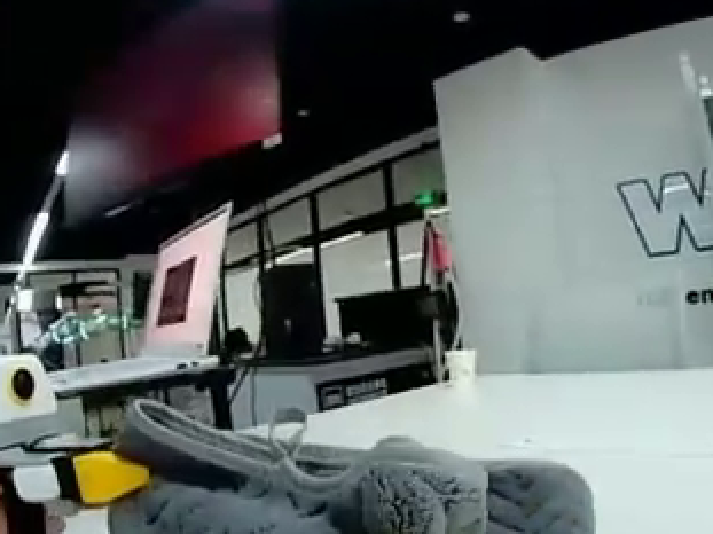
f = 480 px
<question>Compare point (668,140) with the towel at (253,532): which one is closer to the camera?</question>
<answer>The towel at (253,532)</answer>
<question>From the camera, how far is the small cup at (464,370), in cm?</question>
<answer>103.3 cm</answer>
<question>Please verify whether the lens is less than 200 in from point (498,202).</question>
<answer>Yes</answer>
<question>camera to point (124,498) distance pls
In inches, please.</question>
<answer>8.6 in</answer>
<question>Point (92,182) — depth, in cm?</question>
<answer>86.1 cm</answer>
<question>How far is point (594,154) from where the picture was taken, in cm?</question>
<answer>253.9 cm</answer>
